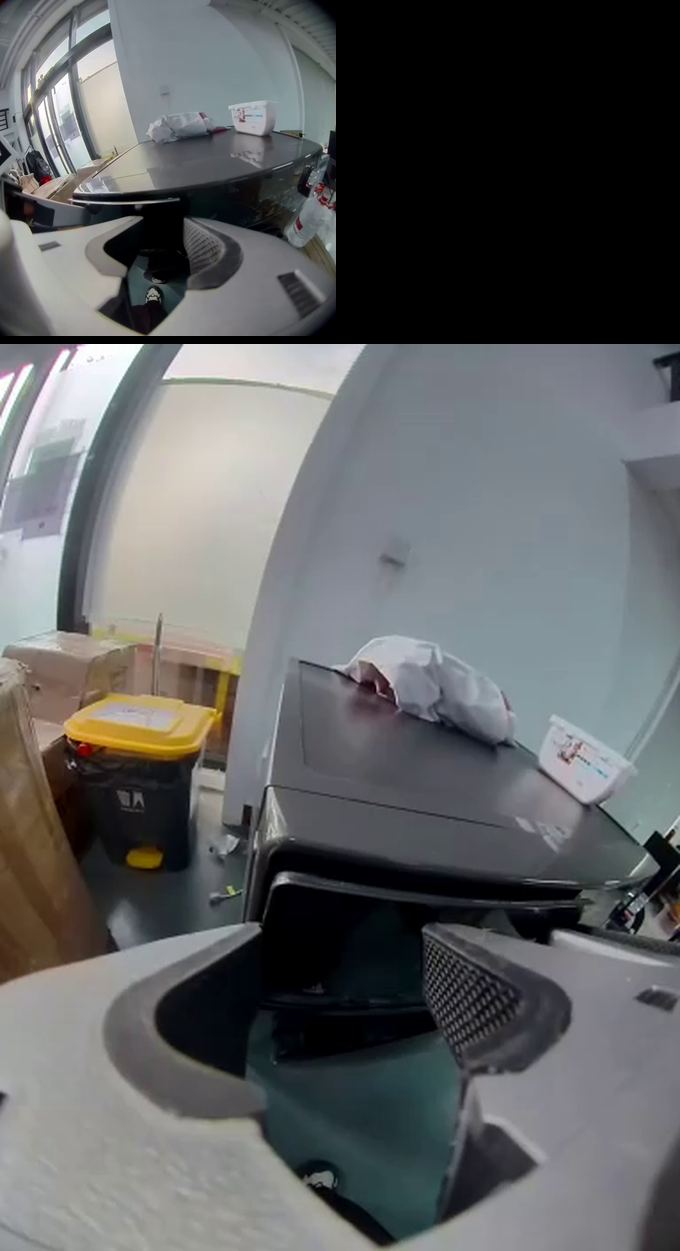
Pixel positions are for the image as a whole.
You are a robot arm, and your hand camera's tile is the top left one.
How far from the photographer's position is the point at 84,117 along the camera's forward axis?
3.695 feet

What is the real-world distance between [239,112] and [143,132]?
84.3 centimetres

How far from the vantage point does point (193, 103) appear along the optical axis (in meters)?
0.80

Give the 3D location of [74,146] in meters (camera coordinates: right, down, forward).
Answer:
(-1.620, -0.372, 1.295)

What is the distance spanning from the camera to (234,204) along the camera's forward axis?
0.342 ft

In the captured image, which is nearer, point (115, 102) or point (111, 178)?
point (111, 178)

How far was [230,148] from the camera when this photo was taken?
166 millimetres

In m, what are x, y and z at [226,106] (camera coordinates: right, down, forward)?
(0.574, -0.586, 0.790)

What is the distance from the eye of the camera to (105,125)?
1.18 metres

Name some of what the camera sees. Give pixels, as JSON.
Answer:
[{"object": "white tub", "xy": [253, 118]}, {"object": "shoe", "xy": [156, 296]}]

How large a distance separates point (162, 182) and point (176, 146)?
0.18 m

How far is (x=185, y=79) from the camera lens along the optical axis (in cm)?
71.3

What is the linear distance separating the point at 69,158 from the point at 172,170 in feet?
7.32

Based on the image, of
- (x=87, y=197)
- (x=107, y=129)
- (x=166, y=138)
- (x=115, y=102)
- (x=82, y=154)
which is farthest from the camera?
(x=82, y=154)

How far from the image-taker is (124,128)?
119.2cm

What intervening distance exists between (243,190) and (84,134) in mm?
1855

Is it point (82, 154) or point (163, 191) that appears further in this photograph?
point (82, 154)

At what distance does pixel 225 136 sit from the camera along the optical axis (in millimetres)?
286
